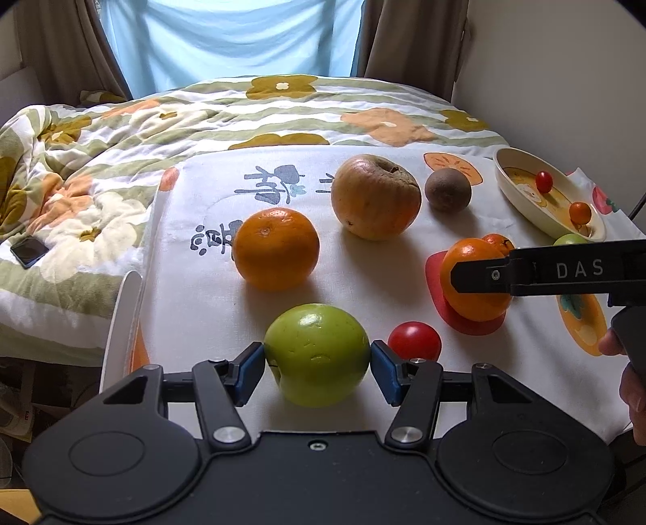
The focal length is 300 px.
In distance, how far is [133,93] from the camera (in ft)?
3.78

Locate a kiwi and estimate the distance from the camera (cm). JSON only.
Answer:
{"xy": [448, 189], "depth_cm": 27.0}

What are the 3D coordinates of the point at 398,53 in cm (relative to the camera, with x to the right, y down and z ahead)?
(40.3, -113.8, 115.8)

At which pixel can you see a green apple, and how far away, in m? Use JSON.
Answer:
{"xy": [317, 355], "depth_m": 0.128}

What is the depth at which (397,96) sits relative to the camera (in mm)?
1024

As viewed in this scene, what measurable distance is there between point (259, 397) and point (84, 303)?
443mm

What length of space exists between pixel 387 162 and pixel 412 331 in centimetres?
14.2

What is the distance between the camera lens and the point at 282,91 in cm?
97.5

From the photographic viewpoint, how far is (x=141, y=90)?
115.4cm

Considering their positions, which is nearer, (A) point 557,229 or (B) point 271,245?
(B) point 271,245

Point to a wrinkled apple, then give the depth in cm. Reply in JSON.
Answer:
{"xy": [373, 198], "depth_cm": 21.2}

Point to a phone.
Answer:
[28,250]

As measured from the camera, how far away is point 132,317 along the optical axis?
16.6 cm

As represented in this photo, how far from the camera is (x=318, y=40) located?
1202mm

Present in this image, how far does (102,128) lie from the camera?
73.7 cm

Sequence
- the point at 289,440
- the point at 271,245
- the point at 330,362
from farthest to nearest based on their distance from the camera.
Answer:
the point at 271,245, the point at 330,362, the point at 289,440

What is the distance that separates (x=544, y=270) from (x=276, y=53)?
1.63 meters

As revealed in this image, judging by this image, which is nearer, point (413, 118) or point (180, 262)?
point (180, 262)

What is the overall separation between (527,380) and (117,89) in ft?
5.96

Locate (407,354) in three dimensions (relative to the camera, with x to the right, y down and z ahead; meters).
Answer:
(0.053, 0.044, 0.169)

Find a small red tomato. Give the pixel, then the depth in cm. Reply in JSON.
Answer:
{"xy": [414, 341], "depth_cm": 17.1}

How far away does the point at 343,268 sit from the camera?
0.767 ft
